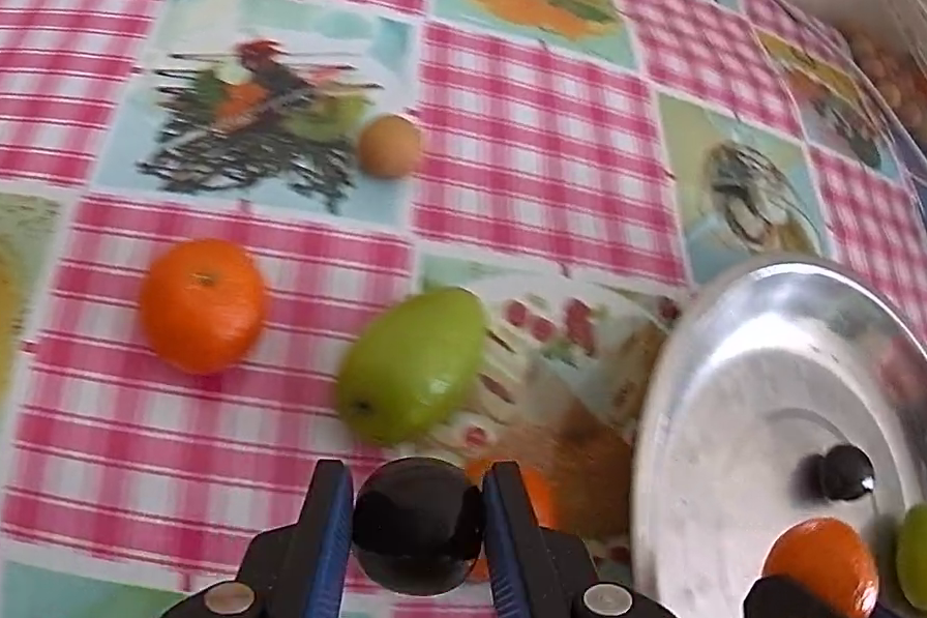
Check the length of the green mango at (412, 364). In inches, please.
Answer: 2.2 inches
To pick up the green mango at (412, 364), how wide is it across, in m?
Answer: 0.035 meters
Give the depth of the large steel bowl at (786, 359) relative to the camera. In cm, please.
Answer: 25.4 centimeters
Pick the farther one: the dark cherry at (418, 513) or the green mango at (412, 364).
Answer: The green mango
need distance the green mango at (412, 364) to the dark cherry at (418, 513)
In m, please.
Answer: 0.070 meters
